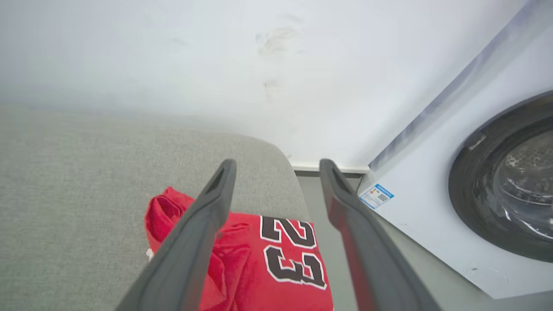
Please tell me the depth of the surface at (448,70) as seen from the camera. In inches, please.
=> About 21.5 in.
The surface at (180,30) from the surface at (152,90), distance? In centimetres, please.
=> Just about 15.2 cm.
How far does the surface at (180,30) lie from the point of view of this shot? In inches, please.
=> About 15.3 in.
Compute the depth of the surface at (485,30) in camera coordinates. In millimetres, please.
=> That's 474 mm.
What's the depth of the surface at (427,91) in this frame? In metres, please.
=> 0.594 m.
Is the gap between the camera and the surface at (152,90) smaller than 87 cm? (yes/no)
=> Yes
